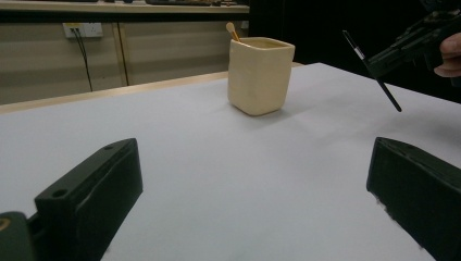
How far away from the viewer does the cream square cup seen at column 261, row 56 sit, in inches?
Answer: 13.2 inches
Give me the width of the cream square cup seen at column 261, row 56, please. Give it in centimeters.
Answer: 9.7 centimeters
